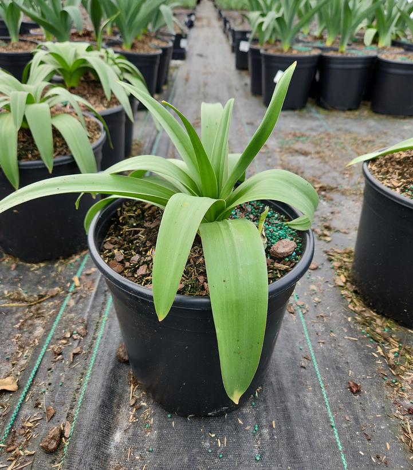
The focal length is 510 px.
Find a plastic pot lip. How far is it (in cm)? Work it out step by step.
Location: (191, 299)
Opposite edges: (93, 260), (304, 272)
Apparent span = sqrt((304 - 93)^2 + (272 - 260)^2) = 211 px
True span ≈ 26.1 cm
Depth = focal length * true span / apparent span = 510 * 26.1 / 211 = 63.1 cm
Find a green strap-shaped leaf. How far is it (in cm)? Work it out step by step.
Location: (237, 298)
Opposite edges: (232, 221), (237, 403)
Apparent span = sqrt((237 - 232)^2 + (403 - 221)^2) = 182 px
True span ≈ 20.3 cm
Depth = focal length * true span / apparent span = 510 * 20.3 / 182 = 56.9 cm
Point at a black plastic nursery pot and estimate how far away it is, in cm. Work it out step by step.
Location: (186, 333)
Opposite edges: (115, 309), (268, 360)
Apparent span = sqrt((268 - 115)^2 + (360 - 309)^2) = 161 px
True span ≈ 21.6 cm
Depth = focal length * true span / apparent span = 510 * 21.6 / 161 = 68.4 cm
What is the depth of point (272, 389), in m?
0.80
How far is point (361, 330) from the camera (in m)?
0.91
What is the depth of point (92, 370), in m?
0.81
